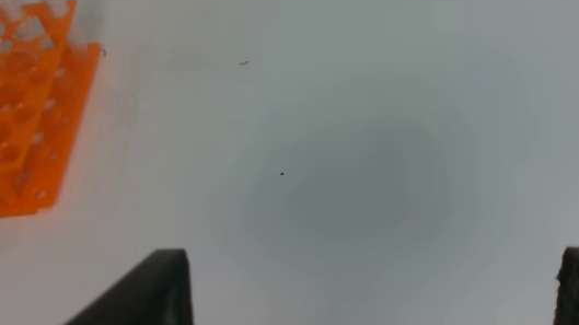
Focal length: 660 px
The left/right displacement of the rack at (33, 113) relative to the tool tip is 22 cm left.
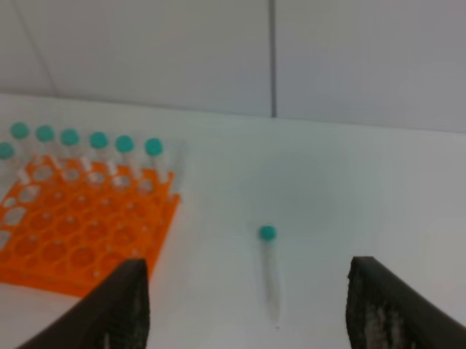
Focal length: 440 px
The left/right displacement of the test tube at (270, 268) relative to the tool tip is 4 cm right.
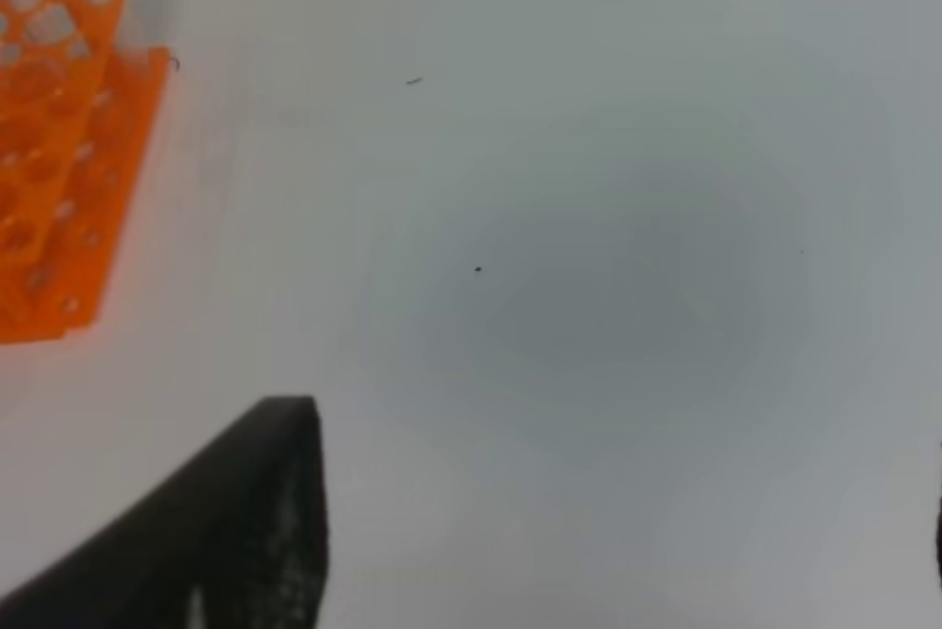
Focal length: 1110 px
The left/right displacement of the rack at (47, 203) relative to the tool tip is 22 cm left.
